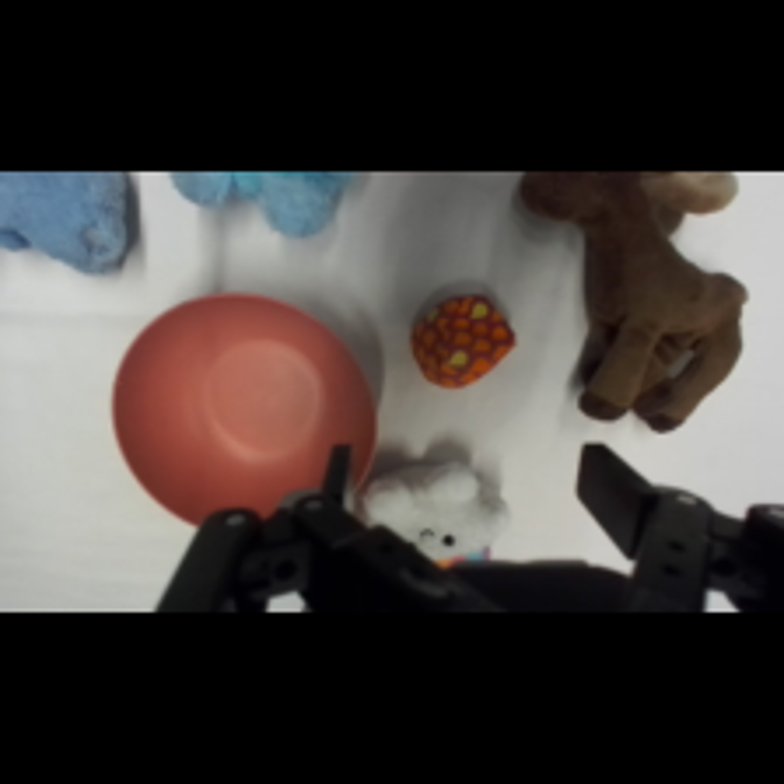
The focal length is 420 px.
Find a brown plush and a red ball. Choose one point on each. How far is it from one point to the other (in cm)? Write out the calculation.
Brown plush: at (649, 299), depth: about 27.2 cm
Red ball: at (463, 337), depth: about 29.1 cm
Gap across the image: about 11.8 cm
Depth gap = 29.1 - 27.2 = 1.9 cm
Distance = sqrt(gap across the image^2 + depth gap^2) = sqrt(11.8^2 + 1.9^2) = 12.0 cm
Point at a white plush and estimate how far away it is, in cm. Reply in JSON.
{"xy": [428, 498], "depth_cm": 31.6}
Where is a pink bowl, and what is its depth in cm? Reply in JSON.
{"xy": [243, 407], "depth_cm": 34.2}
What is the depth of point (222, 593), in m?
0.079
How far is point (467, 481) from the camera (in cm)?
31.7
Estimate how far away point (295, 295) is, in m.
0.323
